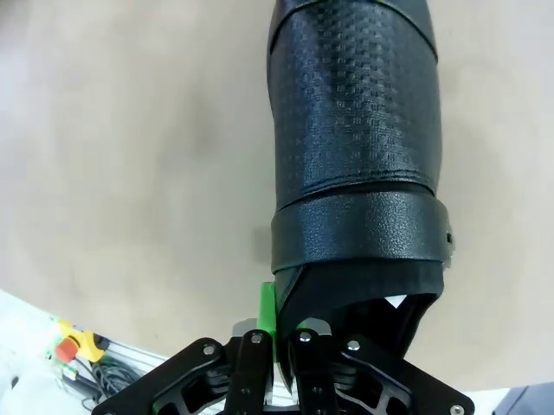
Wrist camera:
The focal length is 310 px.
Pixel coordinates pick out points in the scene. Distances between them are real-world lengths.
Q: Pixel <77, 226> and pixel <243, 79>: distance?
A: 19.3cm
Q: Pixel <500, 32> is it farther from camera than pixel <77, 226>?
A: no
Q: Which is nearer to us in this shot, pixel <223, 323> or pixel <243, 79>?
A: pixel <243, 79>
